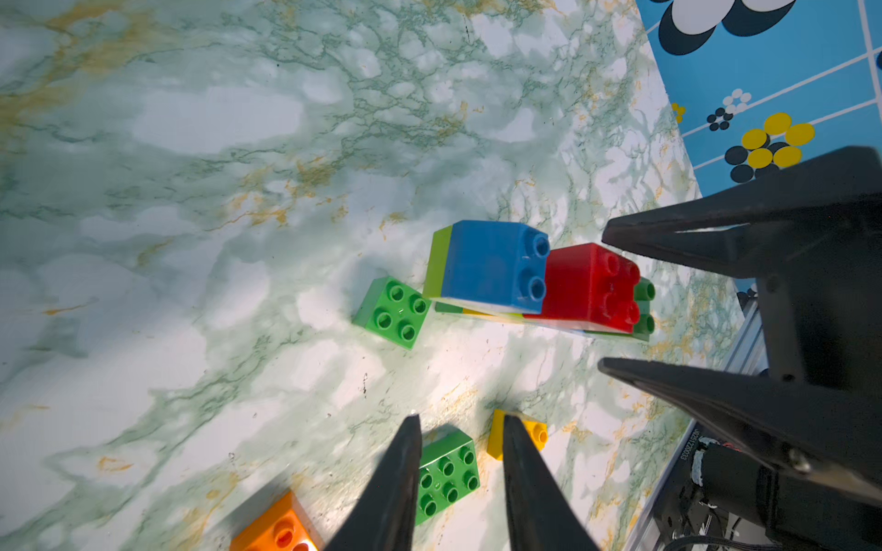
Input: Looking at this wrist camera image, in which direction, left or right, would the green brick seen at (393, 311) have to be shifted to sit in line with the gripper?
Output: right
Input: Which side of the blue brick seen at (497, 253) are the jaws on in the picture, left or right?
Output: left
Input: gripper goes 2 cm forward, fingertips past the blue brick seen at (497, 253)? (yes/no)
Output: no
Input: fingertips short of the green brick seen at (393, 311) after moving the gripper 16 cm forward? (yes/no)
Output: no
